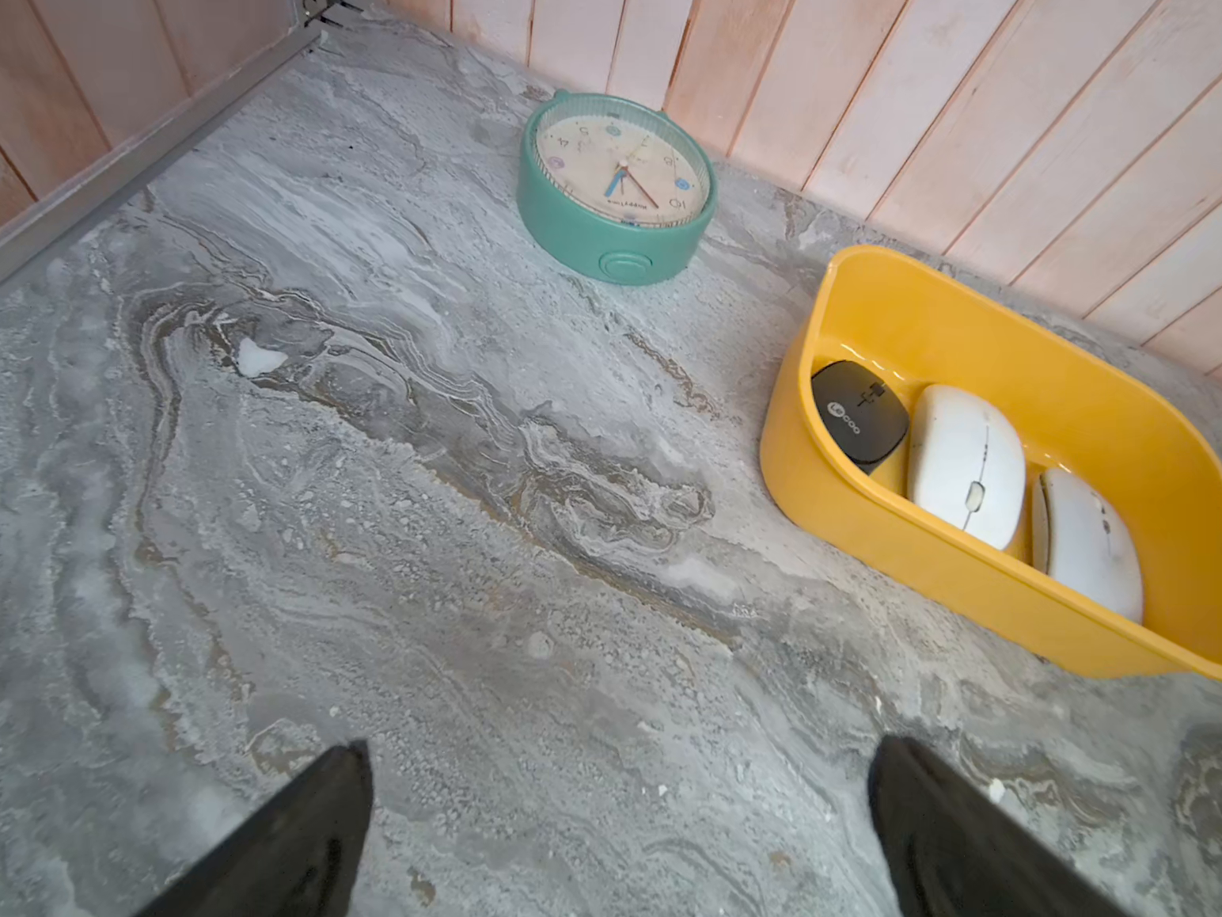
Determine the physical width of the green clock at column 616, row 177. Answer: About 4.4 in
